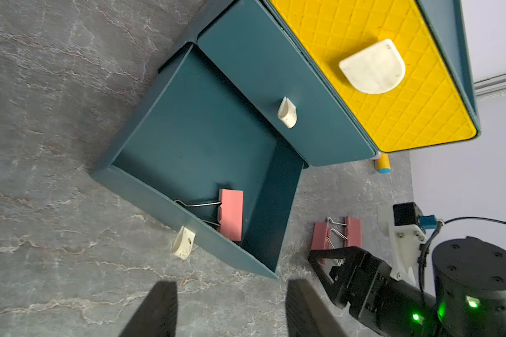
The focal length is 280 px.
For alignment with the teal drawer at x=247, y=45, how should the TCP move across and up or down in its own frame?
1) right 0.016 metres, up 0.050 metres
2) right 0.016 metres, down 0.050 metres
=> 1) right 0.016 metres, up 0.050 metres
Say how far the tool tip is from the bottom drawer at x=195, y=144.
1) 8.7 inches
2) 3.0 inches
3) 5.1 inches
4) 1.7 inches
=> 1) 8.7 inches
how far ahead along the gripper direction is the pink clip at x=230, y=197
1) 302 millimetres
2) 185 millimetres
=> 2) 185 millimetres
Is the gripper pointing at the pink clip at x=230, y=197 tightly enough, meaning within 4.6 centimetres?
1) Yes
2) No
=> 2) No
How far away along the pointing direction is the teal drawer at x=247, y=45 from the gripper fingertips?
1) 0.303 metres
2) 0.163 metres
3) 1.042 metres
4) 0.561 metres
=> 2) 0.163 metres
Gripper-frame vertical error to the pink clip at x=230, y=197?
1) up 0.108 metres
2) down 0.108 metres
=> 2) down 0.108 metres
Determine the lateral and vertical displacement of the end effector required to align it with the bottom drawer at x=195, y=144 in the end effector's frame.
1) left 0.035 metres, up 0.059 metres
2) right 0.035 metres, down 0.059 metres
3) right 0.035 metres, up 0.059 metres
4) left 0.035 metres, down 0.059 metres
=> 4) left 0.035 metres, down 0.059 metres
